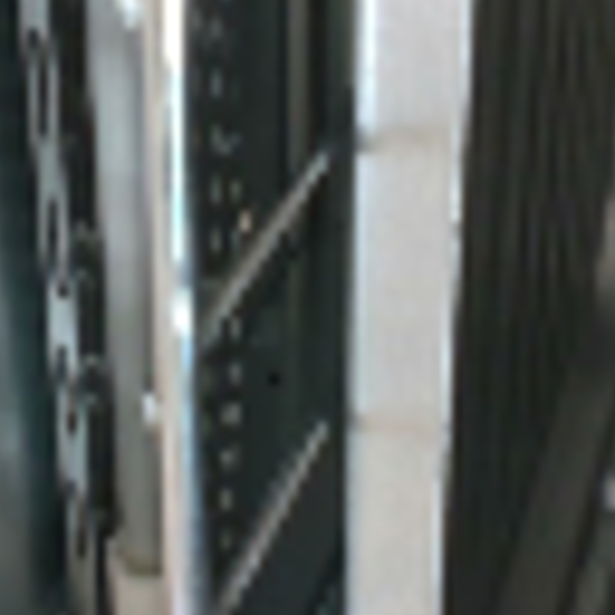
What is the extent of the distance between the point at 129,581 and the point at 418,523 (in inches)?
5.08

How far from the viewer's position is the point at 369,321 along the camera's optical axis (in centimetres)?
11.7

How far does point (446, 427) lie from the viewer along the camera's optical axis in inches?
4.72

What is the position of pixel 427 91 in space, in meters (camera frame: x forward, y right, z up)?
(0.107, 0.011, 0.014)

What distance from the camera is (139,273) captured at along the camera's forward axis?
0.220m

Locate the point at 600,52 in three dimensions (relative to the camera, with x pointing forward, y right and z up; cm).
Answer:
(23.9, 5.8, 3.8)

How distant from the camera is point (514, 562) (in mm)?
246

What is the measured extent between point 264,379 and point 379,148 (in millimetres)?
135

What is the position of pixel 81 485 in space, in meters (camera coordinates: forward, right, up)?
(0.238, -0.046, -0.027)

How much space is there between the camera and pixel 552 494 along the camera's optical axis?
0.869 ft

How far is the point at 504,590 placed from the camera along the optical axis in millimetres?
242

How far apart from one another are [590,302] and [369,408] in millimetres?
193

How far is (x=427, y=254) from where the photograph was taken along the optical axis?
0.113 metres

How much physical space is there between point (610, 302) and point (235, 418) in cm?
12.1

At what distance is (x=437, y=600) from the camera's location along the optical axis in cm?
12.8

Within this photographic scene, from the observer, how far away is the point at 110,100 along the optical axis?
208 mm
